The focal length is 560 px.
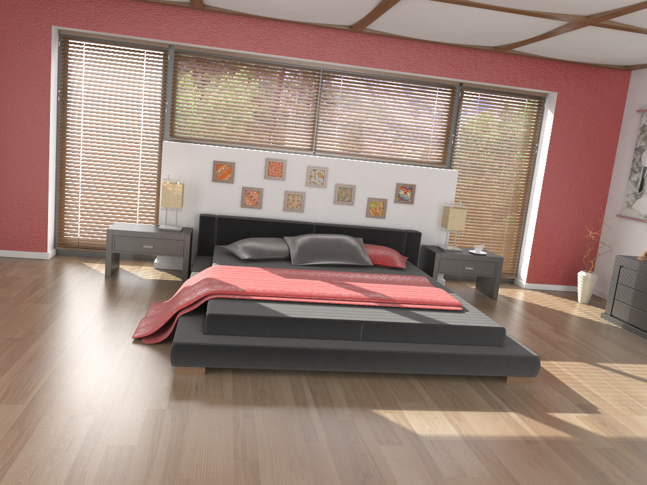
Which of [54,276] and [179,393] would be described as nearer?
[179,393]

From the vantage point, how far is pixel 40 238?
5222mm

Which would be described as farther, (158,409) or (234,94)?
(234,94)

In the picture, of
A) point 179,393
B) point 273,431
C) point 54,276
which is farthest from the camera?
point 54,276

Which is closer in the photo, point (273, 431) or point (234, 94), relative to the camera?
point (273, 431)

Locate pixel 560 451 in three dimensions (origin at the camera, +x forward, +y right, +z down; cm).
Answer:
(266, 112, 99)

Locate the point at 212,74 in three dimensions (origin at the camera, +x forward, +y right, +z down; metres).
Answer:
(5.43, -1.08, -1.63)

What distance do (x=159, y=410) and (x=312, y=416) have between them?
0.73 meters

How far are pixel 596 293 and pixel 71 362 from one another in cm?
536

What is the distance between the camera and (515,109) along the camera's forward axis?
19.5 feet

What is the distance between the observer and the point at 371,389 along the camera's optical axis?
123 inches

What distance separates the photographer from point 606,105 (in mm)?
5915

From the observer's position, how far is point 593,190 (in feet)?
19.9

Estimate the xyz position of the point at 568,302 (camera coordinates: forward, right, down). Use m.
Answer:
(5.69, 2.49, 0.61)

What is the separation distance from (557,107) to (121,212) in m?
4.56

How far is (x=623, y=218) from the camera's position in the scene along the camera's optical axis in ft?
19.2

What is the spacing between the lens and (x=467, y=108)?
19.2 feet

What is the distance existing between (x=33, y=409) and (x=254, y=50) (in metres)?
3.77

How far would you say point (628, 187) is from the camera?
5791 mm

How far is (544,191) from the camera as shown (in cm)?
598

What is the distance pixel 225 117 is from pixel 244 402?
3.44 meters

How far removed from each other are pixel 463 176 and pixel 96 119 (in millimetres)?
3761

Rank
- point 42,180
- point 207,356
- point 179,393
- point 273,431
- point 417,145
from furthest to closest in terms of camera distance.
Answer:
point 417,145, point 42,180, point 207,356, point 179,393, point 273,431
